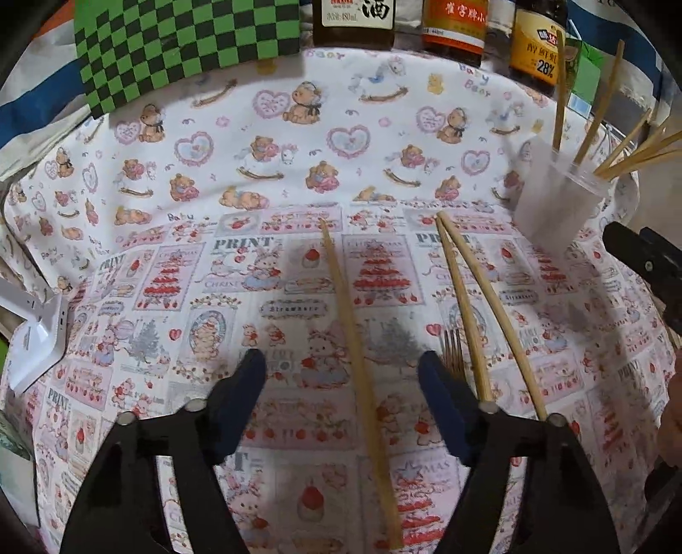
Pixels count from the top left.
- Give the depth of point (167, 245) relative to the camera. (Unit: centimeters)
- 21.2 cm.
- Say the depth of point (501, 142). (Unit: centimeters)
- 20.1 cm.
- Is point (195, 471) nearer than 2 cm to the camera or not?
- No.
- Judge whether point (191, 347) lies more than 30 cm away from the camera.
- No.
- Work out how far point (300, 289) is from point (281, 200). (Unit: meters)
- 0.106 m.
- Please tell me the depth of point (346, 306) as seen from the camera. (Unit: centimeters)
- 17.2 cm.
